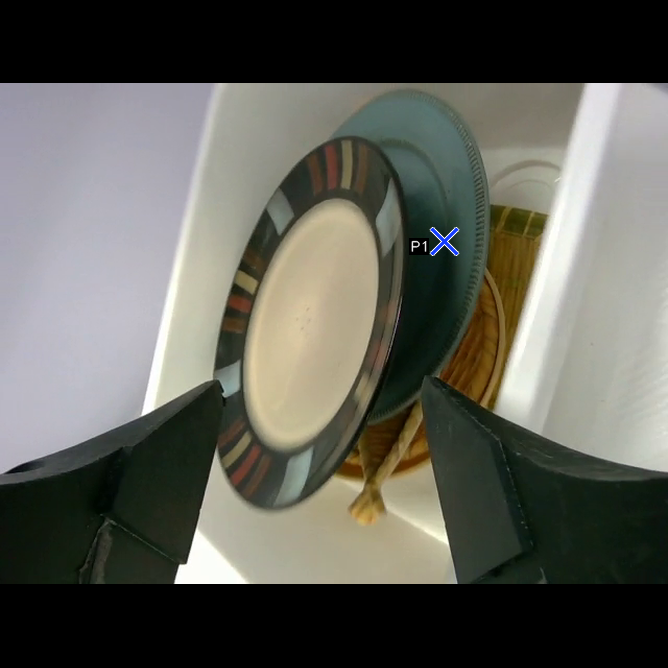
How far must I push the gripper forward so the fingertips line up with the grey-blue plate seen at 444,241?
9.2 cm
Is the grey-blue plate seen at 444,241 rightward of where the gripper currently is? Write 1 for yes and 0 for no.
1
